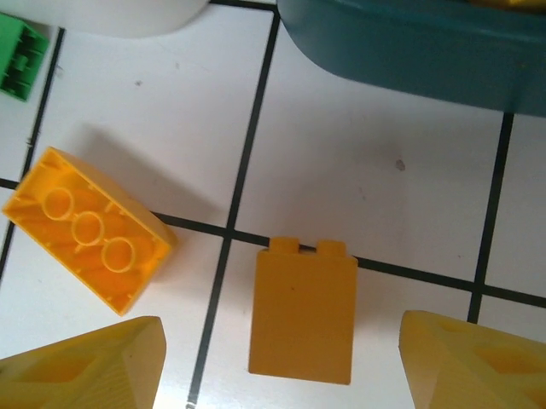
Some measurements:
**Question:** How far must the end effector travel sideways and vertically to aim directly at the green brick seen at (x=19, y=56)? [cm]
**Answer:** 11.5 to the left, 6.6 up

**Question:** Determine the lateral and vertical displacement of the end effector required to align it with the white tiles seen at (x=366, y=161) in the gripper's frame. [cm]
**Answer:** 3.6 to the right, 2.8 up

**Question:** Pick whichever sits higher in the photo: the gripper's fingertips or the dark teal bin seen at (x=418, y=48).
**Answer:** The dark teal bin seen at (x=418, y=48).

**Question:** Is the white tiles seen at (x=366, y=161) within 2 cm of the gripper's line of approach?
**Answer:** No.

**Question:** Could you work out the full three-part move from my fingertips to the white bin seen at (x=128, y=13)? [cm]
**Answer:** 5.7 to the left, 8.2 up, 7.8 forward

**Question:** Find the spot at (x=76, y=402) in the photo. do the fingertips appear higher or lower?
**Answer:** Higher.

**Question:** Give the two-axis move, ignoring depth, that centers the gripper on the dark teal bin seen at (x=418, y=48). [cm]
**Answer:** 3.6 to the right, 7.1 up

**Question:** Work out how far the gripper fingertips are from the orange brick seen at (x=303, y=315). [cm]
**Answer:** 1.3

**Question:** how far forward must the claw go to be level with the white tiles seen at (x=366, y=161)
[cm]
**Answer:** 6.3

